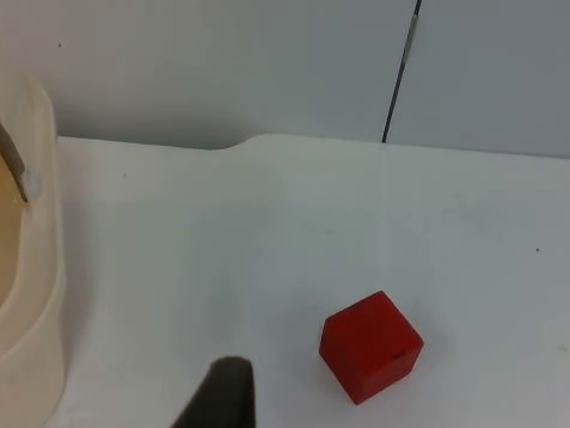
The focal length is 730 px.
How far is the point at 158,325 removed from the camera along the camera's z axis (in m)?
0.56

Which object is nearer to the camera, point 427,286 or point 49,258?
point 49,258

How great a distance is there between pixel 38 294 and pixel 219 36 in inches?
11.59

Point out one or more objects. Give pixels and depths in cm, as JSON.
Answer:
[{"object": "red block", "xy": [372, 347], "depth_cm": 49.9}, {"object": "grey partition wall", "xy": [265, 11], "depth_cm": 58.8}]

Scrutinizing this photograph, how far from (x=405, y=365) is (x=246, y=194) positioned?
0.721 ft

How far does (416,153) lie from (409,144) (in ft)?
0.04

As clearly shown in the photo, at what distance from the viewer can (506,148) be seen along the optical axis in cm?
70.2

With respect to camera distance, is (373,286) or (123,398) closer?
(123,398)

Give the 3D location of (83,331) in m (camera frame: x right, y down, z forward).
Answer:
(-0.152, 0.089, 0.552)

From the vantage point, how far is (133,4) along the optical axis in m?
0.59

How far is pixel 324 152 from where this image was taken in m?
0.69

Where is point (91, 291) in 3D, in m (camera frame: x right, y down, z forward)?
(-0.152, 0.061, 0.575)

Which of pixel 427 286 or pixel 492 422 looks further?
pixel 427 286

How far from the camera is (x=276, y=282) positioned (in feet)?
1.94

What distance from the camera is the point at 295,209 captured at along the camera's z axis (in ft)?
2.11

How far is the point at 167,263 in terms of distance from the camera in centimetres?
59.8

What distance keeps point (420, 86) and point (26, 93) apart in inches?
13.08

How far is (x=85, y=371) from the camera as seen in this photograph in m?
0.53
